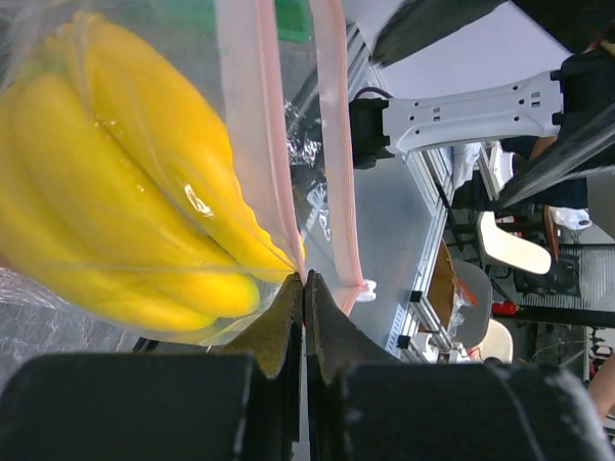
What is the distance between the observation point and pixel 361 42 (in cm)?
77.4

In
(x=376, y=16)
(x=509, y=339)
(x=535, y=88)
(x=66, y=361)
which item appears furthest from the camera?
(x=509, y=339)

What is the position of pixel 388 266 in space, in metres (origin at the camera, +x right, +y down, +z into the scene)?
(0.167, 0.074, 0.828)

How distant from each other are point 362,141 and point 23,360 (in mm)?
420

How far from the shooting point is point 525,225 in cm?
312.6

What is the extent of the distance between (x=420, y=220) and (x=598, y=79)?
0.578 meters

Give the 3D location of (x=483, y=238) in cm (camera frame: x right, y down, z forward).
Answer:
(121.1, 5.6, 274.8)

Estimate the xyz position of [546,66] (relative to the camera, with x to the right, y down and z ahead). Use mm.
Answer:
(429, -293, 709)

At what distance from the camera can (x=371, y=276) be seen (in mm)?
777

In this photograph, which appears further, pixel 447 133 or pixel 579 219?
pixel 579 219

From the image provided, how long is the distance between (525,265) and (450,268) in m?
1.640

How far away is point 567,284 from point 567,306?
18.3cm

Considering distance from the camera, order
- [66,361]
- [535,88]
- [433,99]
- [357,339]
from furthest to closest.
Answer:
[433,99], [535,88], [357,339], [66,361]

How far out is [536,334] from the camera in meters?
3.656

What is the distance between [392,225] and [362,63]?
32.9 centimetres

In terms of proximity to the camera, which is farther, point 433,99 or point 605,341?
point 605,341

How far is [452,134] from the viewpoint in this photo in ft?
1.543

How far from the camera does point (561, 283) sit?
325.6 cm

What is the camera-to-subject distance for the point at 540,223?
9.953 ft

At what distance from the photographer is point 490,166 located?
1.358 m

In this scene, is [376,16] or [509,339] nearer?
[376,16]

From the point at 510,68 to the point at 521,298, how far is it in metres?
3.378

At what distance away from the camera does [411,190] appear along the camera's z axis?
0.931 metres
